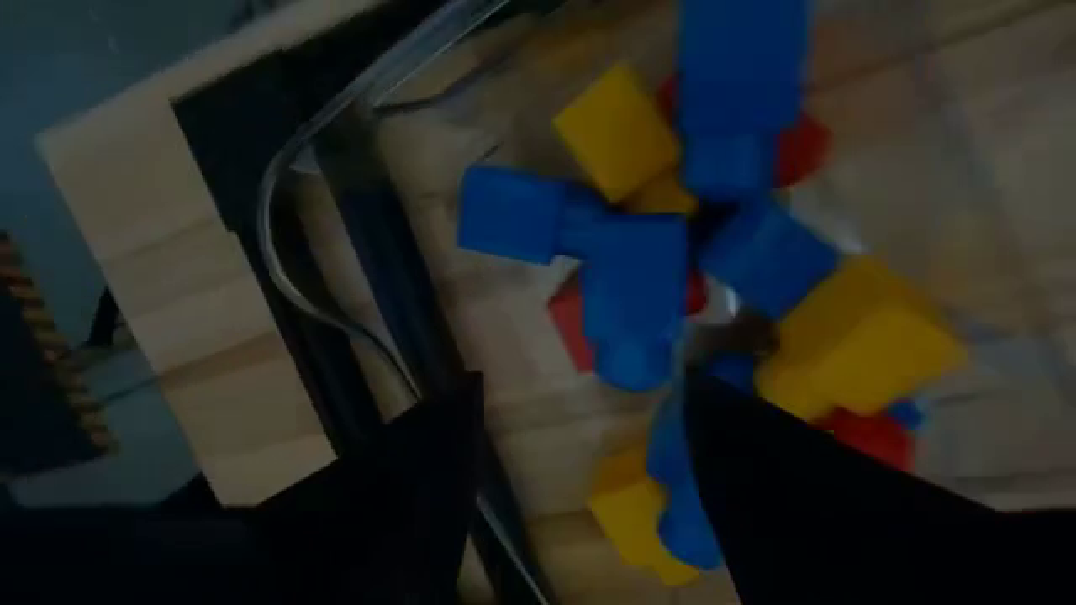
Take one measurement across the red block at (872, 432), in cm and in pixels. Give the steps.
Physical span ≈ 3.0 cm
Endpoints: (834, 413), (912, 452)
Span in pixels = √((912 − 834)² + (452 − 413)²) = 87 px
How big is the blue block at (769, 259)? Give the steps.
Physical span ≈ 3.6 cm
Endpoints: (726, 225), (809, 291)
Span in pixels = √((809 − 726)² + (291 − 225)²) = 106 px
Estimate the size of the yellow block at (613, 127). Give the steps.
Physical span ≈ 3.8 cm
Endpoints: (586, 91), (652, 179)
Span in pixels = √((652 − 586)² + (179 − 91)²) = 110 px
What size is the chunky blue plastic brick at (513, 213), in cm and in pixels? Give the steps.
Physical span ≈ 4.6 cm
Endpoints: (461, 203), (588, 229)
Span in pixels = √((588 − 461)² + (229 − 203)²) = 130 px
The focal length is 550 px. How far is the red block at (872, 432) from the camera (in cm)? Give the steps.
Distance from the camera = focal length × physical span / span in pixels = 550 × 3.0 / 87 = 19.0 cm
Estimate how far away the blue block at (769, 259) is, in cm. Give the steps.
Distance from the camera = focal length × physical span / span in pixels = 550 × 3.6 / 106 = 18.7 cm
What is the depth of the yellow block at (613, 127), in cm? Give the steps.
Distance from the camera = focal length × physical span / span in pixels = 550 × 3.8 / 110 = 19.0 cm
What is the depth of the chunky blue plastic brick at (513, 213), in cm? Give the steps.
Distance from the camera = focal length × physical span / span in pixels = 550 × 4.6 / 130 = 19.5 cm
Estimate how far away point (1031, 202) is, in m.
0.196
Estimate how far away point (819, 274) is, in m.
0.183
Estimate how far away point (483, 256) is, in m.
0.247
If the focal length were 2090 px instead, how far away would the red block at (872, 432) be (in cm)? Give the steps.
Distance from the camera = focal length × physical span / span in pixels = 2090 × 3.0 / 87 = 72.1 cm
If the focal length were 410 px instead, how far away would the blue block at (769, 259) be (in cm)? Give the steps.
Distance from the camera = focal length × physical span / span in pixels = 410 × 3.6 / 106 = 13.9 cm
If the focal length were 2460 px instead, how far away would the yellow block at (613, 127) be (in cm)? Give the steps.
Distance from the camera = focal length × physical span / span in pixels = 2460 × 3.8 / 110 = 85.0 cm
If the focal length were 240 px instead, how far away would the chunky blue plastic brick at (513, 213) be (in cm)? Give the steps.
Distance from the camera = focal length × physical span / span in pixels = 240 × 4.6 / 130 = 8.5 cm
